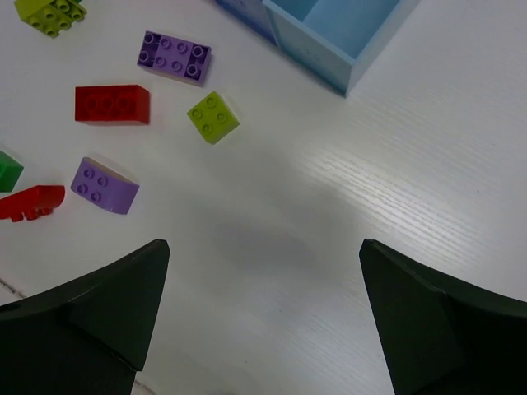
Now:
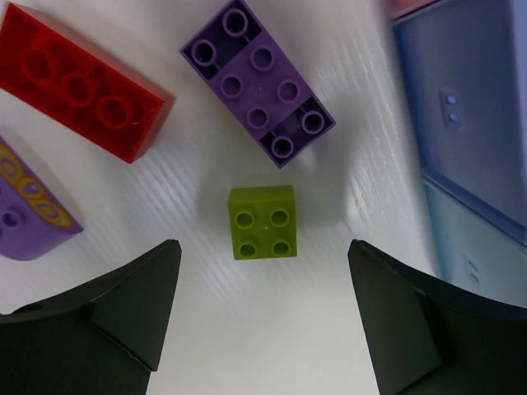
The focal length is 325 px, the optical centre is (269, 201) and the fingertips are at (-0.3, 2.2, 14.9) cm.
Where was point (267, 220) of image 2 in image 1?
[205, 107]
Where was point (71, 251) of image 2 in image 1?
[140, 202]
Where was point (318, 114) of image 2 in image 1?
[198, 47]
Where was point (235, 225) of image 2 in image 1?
[193, 118]
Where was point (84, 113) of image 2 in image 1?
[112, 111]
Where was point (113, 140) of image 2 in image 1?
[126, 114]
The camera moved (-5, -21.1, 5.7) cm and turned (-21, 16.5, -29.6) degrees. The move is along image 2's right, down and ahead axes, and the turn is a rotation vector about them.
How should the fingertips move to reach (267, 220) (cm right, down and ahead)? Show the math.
Match in image 1: (205, 107)
Lens distortion: small
Corrected for the turn = (205, 107) rotated by (21, -16.5, 29.6) degrees = (188, -114)
Parallax in y = -114 - 220 = -334 px
Pixels from centre = -114 - 201 = -315 px
Depth = (focal length · move down - pixels from centre · move ahead) / parallax = (325 · (-21.1) - (-315) · 5.7) / (-334) = (-6857.5 - (-1795.5)) / (-334) = -5062 / (-334) = 15.2 cm
Right of the camera = (x - centre x) · depth / focal length = (267 - 269) · 15.2 / 325 = -0.1 cm
Down from the camera = (y - centre y) · depth / focal length = (220 - 201) · 15.2 / 325 = 0.9 cm
Offset = (right, down, depth) - fingertips = (-0.1, 0.9, 15.2) - (-0.3, 2.2, 14.9) = (0.2, -1.3, 0.3) cm
Would closing now pinch that exact spot? maybe
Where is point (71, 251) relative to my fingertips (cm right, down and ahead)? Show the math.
Match in image 1: (140, 202)
Lens distortion: small
Corrected for the turn = (140, 202) rotated by (21, -16.5, 29.6) degrees = (51, -47)
Parallax in y = -47 - 251 = -298 px
Pixels from centre = -47 - 201 = -248 px
Depth = (focal length · move down - pixels from centre · move ahead) / parallax = (325 · (-21.1) - (-248) · 5.7) / (-298) = (-6857.5 - (-1413.6)) / (-298) = -5443.9 / (-298) = 18.3 cm
Right of the camera ≈ -11.3 cm
Down from the camera ≈ 2.8 cm
Offset = (right, down, depth) - fingertips = (-11.3, 2.8, 18.3) - (-0.3, 2.2, 14.9) = (-11.0, 0.6, 3.4) cm
Would closing now pinch that exact spot? no
